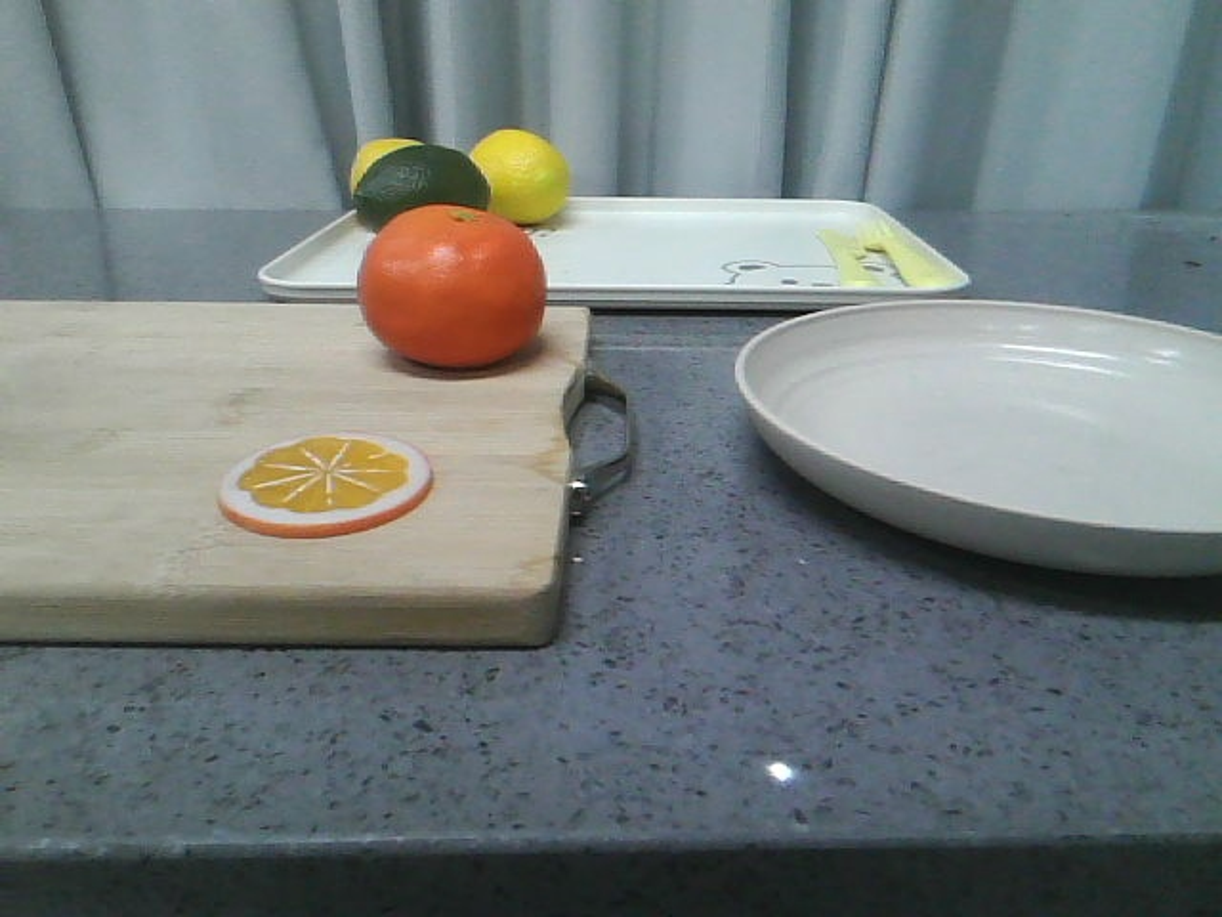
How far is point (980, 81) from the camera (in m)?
0.780
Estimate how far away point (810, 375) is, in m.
0.371
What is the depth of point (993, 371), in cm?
38.6
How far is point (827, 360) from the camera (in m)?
0.381
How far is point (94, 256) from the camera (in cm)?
76.2
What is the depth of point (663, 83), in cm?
76.6
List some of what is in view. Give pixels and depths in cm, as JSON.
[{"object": "beige round plate", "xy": [1129, 407], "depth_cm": 35.4}, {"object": "grey curtain", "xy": [911, 107], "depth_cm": 73.5}]
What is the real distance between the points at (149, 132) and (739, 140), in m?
0.469
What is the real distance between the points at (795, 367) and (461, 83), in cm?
48.9
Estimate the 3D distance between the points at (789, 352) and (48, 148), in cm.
64.7
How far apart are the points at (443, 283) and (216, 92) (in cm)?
50.6
